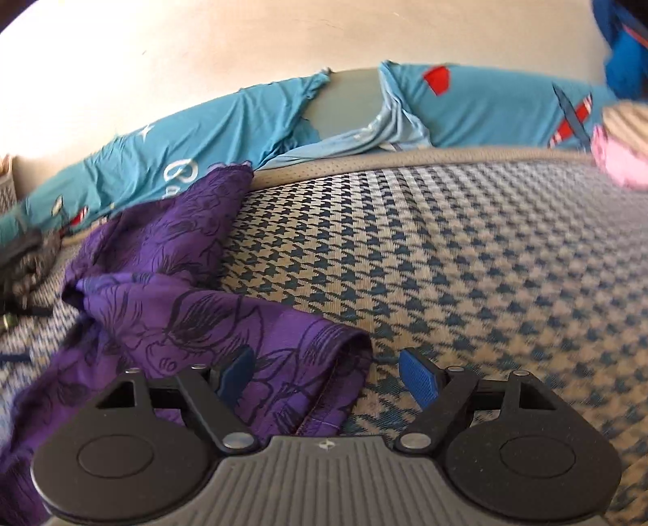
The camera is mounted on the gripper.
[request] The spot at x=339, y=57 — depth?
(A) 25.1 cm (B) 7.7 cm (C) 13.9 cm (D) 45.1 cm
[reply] (D) 45.1 cm
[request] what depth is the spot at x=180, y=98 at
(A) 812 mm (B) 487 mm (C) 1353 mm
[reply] (B) 487 mm
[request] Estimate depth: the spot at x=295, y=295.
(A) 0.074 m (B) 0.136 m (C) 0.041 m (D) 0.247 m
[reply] (D) 0.247 m
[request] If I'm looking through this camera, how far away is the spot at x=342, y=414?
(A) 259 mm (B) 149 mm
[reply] (B) 149 mm
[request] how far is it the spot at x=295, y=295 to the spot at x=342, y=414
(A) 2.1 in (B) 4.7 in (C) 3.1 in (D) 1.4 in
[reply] (B) 4.7 in
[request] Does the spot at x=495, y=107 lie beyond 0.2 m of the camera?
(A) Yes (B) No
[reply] (A) Yes
